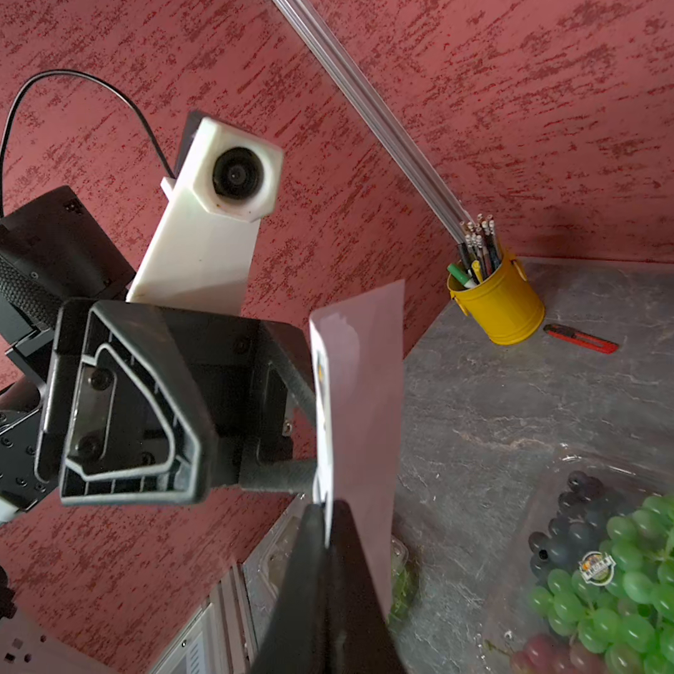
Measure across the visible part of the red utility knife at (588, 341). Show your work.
True span ≈ 9.7 cm
Endpoints: (544, 325), (616, 351)
Span in the image = √((616 − 544)² + (351 − 325)²) = 77 px
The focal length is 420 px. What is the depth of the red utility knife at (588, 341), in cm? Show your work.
Depth = focal length × true span ÷ span in the image = 420 × 9.7 ÷ 77 = 52.9 cm
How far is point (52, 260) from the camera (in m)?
0.210
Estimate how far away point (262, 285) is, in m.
0.743
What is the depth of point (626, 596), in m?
0.293
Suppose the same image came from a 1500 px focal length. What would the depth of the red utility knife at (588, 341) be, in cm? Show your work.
Depth = focal length × true span ÷ span in the image = 1500 × 9.7 ÷ 77 = 189.0 cm
